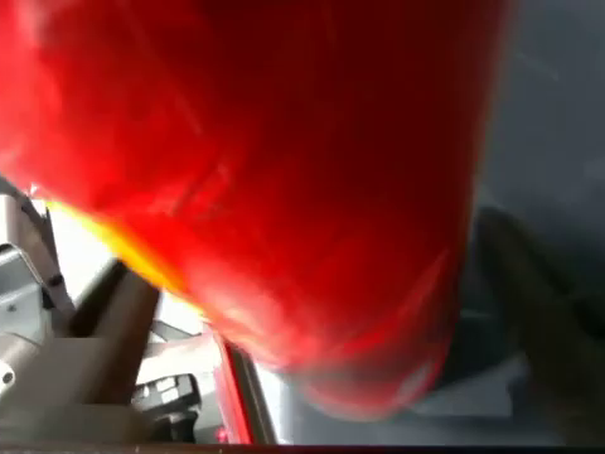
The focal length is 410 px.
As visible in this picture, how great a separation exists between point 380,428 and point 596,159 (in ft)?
0.51

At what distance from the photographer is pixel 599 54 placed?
0.696ft

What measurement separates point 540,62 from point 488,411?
0.582ft

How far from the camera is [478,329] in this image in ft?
0.55

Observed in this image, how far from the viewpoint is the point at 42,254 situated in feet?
1.11

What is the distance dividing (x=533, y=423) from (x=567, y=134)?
13.2 centimetres

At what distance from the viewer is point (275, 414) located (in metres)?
0.17

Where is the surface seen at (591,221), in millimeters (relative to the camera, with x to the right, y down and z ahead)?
(125, -2, 179)

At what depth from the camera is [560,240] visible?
0.18 meters

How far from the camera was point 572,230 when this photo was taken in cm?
17.9

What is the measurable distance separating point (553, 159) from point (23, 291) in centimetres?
37.2

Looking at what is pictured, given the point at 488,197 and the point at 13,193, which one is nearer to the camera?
the point at 488,197

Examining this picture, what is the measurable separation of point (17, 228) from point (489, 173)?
1.124 ft

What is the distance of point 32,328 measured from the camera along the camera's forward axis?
31.1 centimetres

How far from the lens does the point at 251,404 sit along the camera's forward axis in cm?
17.1

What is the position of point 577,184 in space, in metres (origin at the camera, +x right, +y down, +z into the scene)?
(0.124, -0.019, 0.186)

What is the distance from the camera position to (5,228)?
1.055ft

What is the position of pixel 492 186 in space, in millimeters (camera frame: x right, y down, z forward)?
(89, -19, 194)

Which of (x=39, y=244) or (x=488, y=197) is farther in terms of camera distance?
(x=39, y=244)

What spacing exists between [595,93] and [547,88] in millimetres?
21
